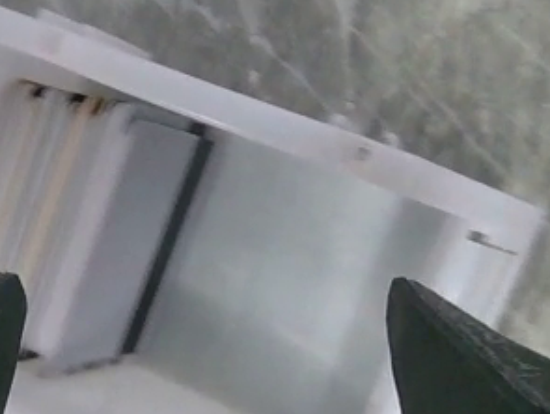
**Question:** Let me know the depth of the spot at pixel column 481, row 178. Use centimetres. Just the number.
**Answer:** 26

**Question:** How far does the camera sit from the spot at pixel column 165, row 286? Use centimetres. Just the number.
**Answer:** 28

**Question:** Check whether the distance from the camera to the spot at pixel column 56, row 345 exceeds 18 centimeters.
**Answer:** yep

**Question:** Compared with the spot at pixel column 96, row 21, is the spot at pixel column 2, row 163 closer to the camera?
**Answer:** yep

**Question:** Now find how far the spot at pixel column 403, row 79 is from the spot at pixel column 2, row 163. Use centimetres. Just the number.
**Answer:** 14

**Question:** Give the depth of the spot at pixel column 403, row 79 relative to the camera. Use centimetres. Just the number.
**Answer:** 26

